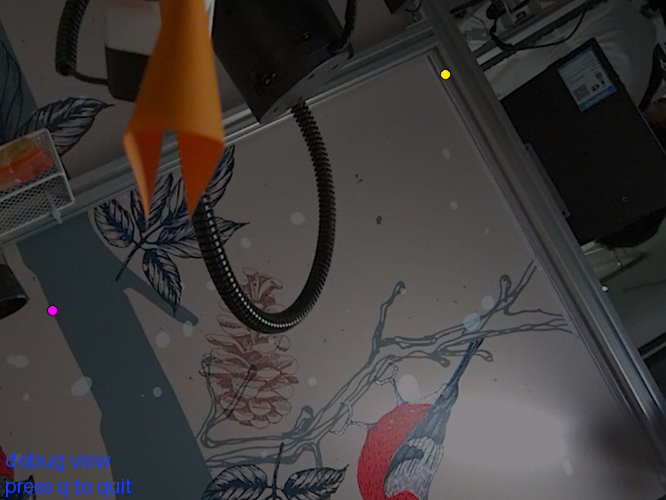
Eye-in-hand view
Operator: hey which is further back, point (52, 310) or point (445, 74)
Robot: Point (445, 74)
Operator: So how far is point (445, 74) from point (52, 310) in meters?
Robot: 0.549 meters
